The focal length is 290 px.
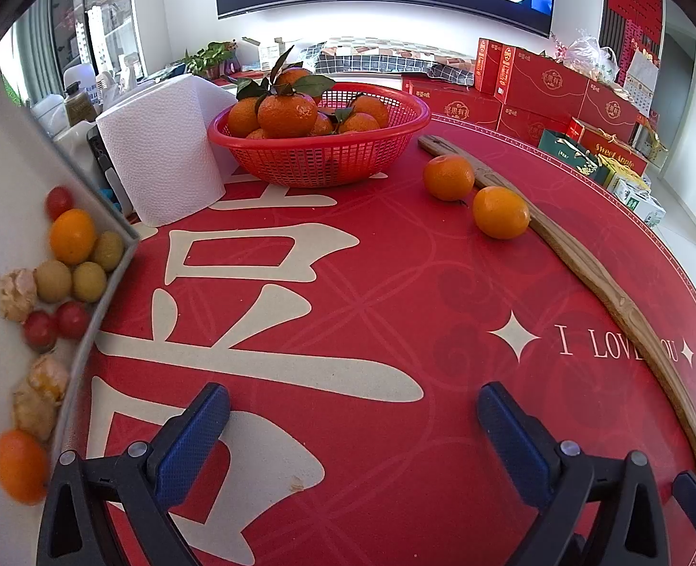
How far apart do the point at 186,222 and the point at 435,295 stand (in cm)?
17.5

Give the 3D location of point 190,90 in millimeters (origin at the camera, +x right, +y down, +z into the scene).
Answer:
(-107, -134, 147)

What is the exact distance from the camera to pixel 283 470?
92 mm

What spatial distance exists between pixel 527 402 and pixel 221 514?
0.136 m

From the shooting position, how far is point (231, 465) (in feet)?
0.300

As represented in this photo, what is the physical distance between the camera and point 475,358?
0.392ft

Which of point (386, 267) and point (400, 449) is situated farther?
point (386, 267)

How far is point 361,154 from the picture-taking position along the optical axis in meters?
0.169

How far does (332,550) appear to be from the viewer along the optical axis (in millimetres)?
71

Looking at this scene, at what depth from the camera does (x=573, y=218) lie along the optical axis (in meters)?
0.193

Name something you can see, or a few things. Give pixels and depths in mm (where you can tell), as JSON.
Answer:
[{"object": "white tray", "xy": [6, 177]}, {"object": "paper towel roll", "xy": [162, 151], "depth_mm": 154}, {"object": "red basket", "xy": [319, 153], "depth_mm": 160}, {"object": "red table mat", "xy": [360, 311], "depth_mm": 137}]

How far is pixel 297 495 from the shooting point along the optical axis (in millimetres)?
86

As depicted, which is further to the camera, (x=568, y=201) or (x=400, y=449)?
(x=568, y=201)

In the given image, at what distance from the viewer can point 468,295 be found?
0.142 m

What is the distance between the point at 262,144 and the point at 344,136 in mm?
46

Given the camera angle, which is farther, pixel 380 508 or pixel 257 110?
pixel 257 110

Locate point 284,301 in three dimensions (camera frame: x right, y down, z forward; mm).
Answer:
(-31, 9, 141)

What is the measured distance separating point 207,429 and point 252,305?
68 millimetres
